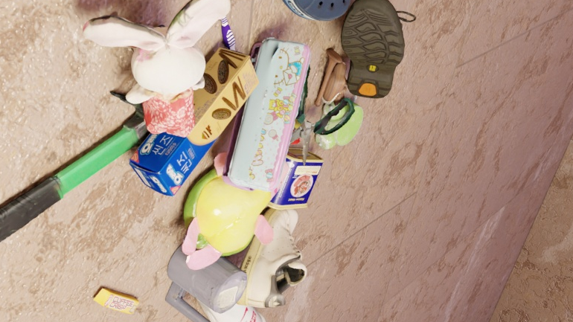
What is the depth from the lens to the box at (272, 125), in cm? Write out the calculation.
Opposite edges: (287, 41), (248, 189)
True size across the view ≈ 21.6 cm
Size in the image = √((287 - 248)² + (189 - 41)²) = 153 px
Focal length ≈ 680 px
Distance from the camera = focal length × true size / size in the image = 680 × 21.6 / 153 = 96.0 cm
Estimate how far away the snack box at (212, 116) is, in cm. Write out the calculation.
Opposite edges: (246, 55), (146, 186)
True size across the view ≈ 21.3 cm
Size in the image = √((246 - 146)² + (186 - 55)²) = 165 px
Distance from the camera = focal length × true size / size in the image = 680 × 21.3 / 165 = 87.8 cm
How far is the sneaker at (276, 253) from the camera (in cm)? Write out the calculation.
Opposite edges: (278, 209), (270, 307)
True size across the view ≈ 17.1 cm
Size in the image = √((278 - 270)² + (307 - 209)²) = 98 px
Distance from the camera = focal length × true size / size in the image = 680 × 17.1 / 98 = 118.7 cm
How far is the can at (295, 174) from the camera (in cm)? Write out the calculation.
Opposite edges: (301, 147), (278, 209)
True size across the view ≈ 11.4 cm
Size in the image = √((301 - 278)² + (209 - 147)²) = 66 px
Distance from the camera = focal length × true size / size in the image = 680 × 11.4 / 66 = 117.5 cm
